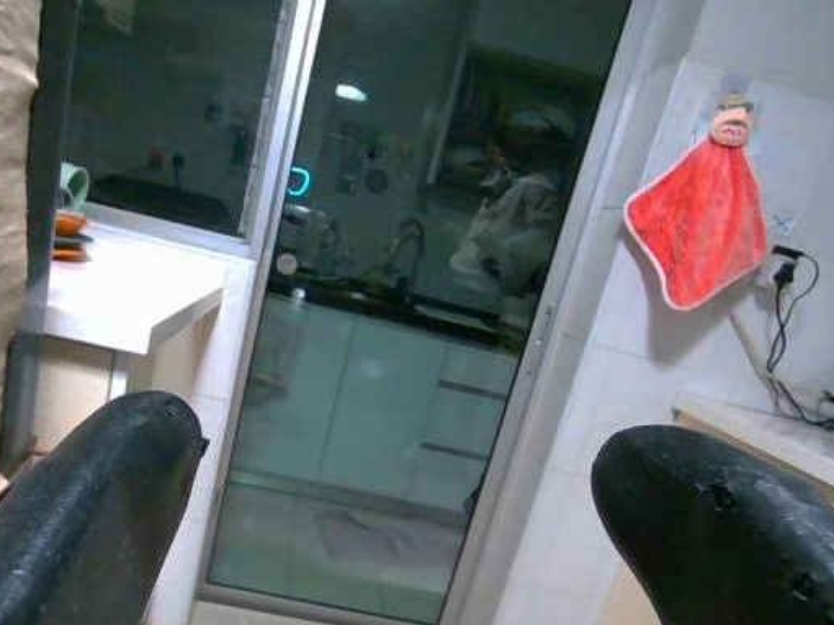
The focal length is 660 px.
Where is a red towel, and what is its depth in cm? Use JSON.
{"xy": [705, 221], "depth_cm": 109.9}
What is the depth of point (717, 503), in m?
0.075
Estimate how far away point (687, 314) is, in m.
1.200
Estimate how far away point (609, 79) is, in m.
1.206
